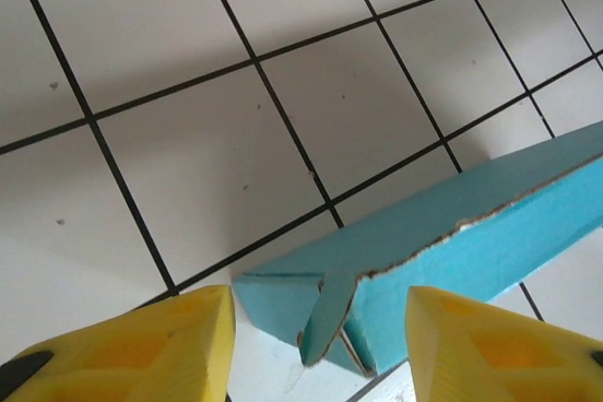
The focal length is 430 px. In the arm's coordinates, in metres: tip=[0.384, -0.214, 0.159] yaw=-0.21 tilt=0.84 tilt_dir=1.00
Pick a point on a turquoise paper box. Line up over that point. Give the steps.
Turquoise paper box: pixel (479, 231)
Where the gripper would land: (213, 295)
Gap right in the image ≈ 0.057 m
Gap up in the image ≈ 0.019 m
Image right, in the arm's axes = (cos(yaw), sin(yaw)) = (cos(-0.21), sin(-0.21)) = (0.978, -0.208)
Image up, in the arm's axes = (-sin(yaw), cos(yaw)) = (0.208, 0.978)
Move = gap right * image right + gap up * image up = 0.057 * (0.978, -0.208) + 0.019 * (0.208, 0.978) = (0.060, 0.007) m
Target = tip + move = (0.384, -0.214) + (0.060, 0.007) = (0.444, -0.207) m
Length of the move = sqrt(0.060^2 + 0.007^2) = 0.060 m
Lined up to begin with (within 0.02 m)? 0.060 >= 0.02, so no
